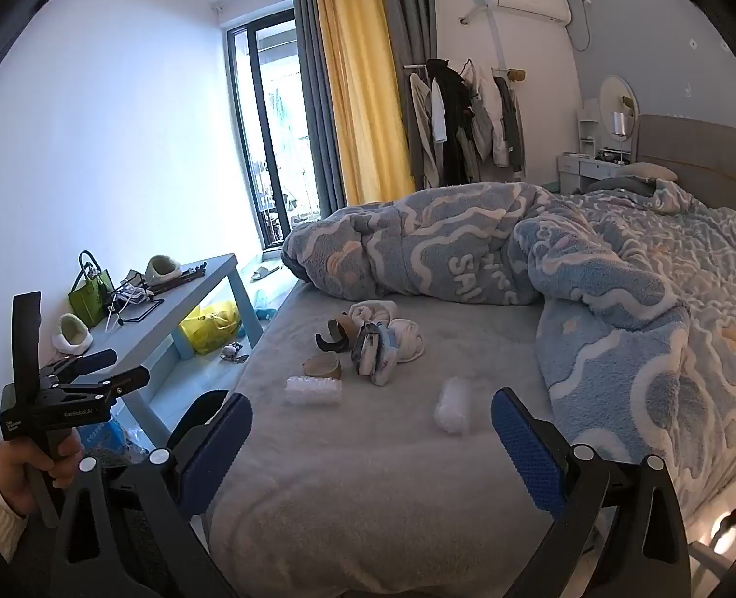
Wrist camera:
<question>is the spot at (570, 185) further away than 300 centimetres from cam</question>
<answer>No</answer>
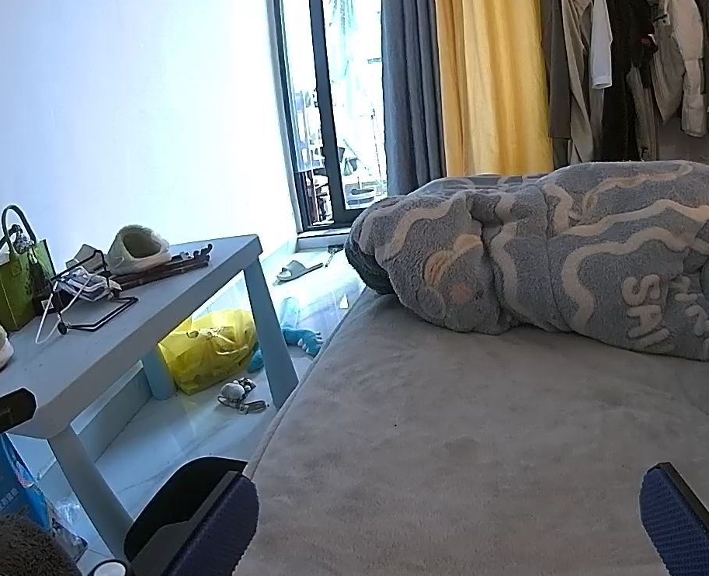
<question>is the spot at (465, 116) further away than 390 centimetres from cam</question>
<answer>No</answer>
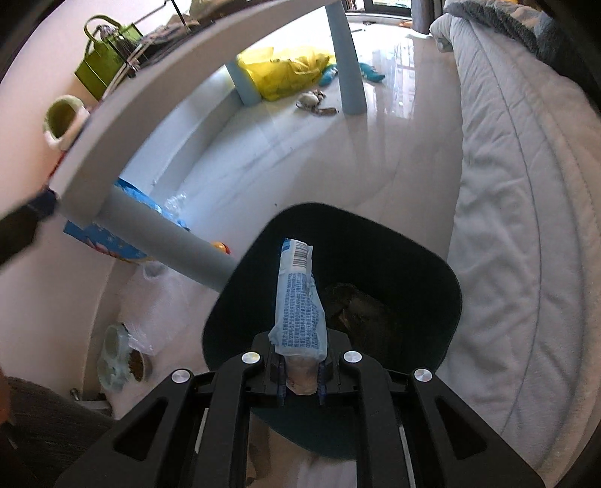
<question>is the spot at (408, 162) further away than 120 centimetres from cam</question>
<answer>No</answer>
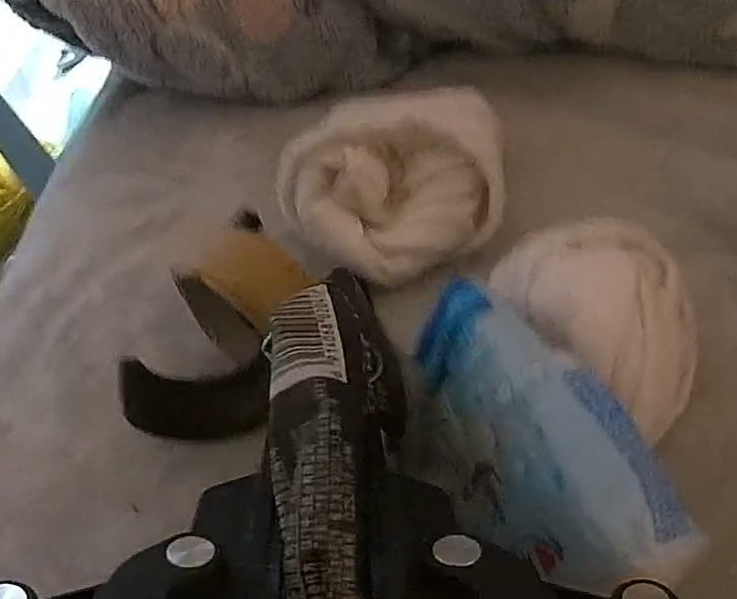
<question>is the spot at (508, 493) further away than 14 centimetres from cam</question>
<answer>No</answer>
